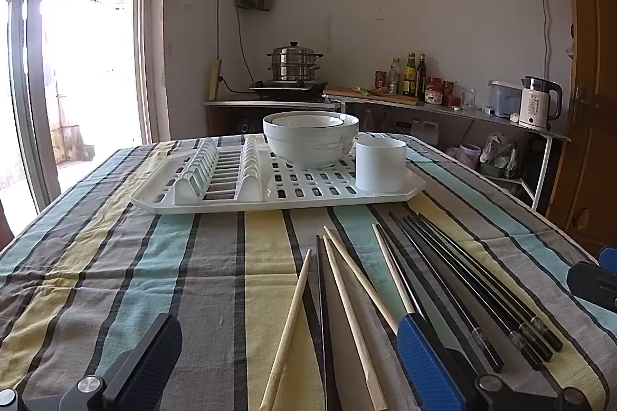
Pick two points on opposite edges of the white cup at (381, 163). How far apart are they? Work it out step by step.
True size ≈ 6.6 cm
Edge pixels: (354, 163), (405, 163)
Size in pixels = 405 − 354 = 51 px
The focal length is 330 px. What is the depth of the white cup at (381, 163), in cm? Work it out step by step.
Depth = focal length × true size / size in pixels = 330 × 6.6 / 51 = 42.7 cm
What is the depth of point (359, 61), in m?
1.692
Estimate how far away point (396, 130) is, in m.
1.672
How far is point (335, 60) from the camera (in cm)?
173.7
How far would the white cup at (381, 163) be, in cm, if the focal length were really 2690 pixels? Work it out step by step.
Depth = focal length × true size / size in pixels = 2690 × 6.6 / 51 = 348.1 cm
